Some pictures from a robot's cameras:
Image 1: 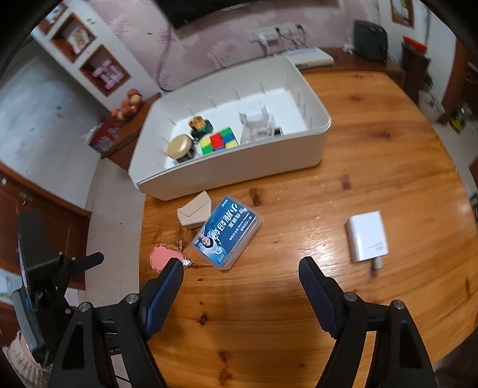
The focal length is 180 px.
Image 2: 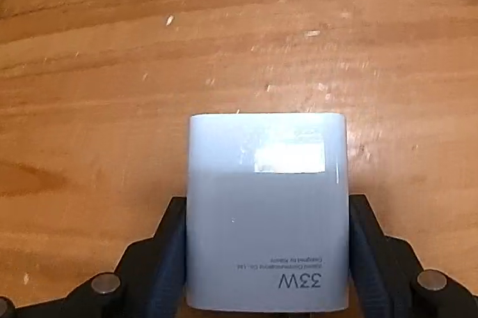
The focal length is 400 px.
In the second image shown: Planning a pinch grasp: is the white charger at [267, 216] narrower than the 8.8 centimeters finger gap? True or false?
True
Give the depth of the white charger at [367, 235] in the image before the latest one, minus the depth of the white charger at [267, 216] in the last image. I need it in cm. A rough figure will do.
8 centimeters
